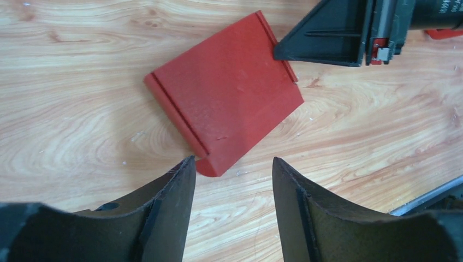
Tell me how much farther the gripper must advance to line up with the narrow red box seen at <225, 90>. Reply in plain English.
Along the gripper's pointing direction, the narrow red box seen at <225, 90> lies ahead of the fingertips by 7.8 cm.
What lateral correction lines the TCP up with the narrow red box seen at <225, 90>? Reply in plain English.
Lining my fingers up with the narrow red box seen at <225, 90> takes a sideways move of 0.8 cm left.
